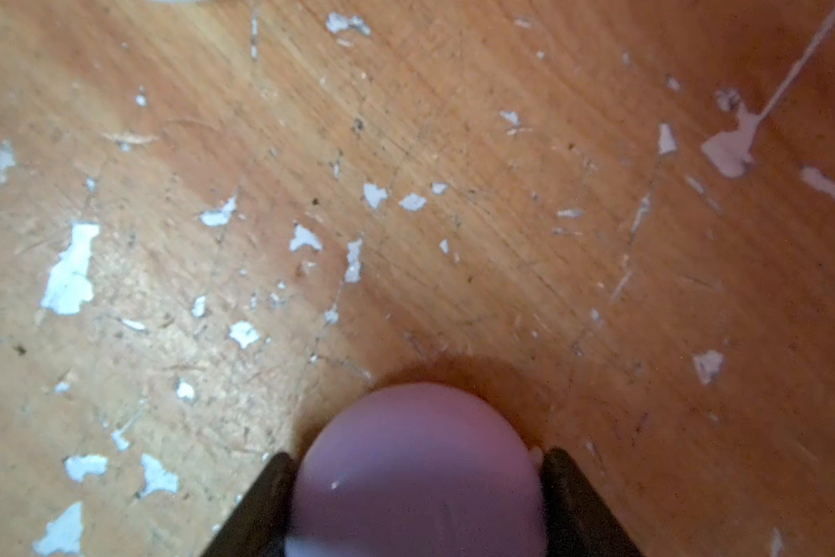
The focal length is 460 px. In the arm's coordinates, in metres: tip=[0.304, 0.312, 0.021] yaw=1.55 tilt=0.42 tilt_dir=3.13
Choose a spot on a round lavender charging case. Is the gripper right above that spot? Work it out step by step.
Round lavender charging case: pixel (419, 512)
Spot straight below the gripper: (413, 474)
Gap right in the image ≈ 0.001 m
Gap up in the image ≈ 0.002 m
Image right, in the arm's axes = (cos(yaw), sin(yaw)) = (cos(1.55), sin(1.55)) = (0.021, 1.000)
Image up, in the arm's axes = (-sin(yaw), cos(yaw)) = (-1.000, 0.021)
Move = gap right × image right + gap up × image up = 0.001 × (0.021, 1.000) + 0.002 × (-1.000, 0.021) = (-0.002, 0.001) m
Target = tip + move = (0.304, 0.312) + (-0.002, 0.001) = (0.302, 0.313) m
Length of the move = √((-0.002)² + 0.001²) = 0.002 m
Lined up (within 0.02 m)? 0.002 < 0.02, so yes
